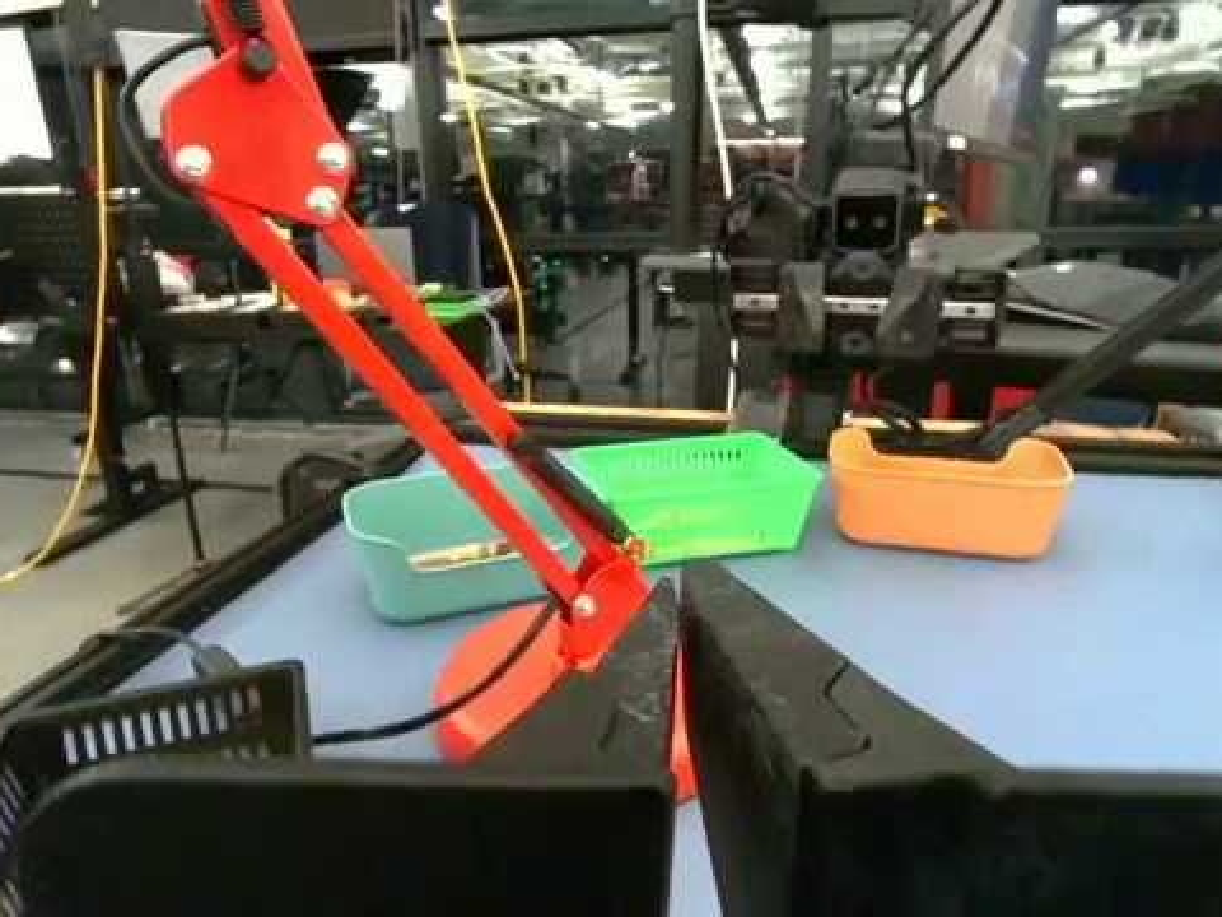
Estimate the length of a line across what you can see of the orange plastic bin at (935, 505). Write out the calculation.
True size ≈ 14.1 cm
Edges: (833, 485), (1061, 501)
Apparent size = sqrt((1061 - 833)^2 + (501 - 485)^2) = 229 px
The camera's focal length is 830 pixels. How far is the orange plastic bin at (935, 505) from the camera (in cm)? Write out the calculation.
Depth = focal length * true size / apparent size = 830 * 14.1 / 229 = 51.1 cm
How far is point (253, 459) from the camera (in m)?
3.21
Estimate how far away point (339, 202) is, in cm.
25.8
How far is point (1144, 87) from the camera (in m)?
2.92
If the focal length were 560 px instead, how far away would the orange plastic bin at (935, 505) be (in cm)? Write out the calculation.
Depth = focal length * true size / apparent size = 560 * 14.1 / 229 = 34.5 cm
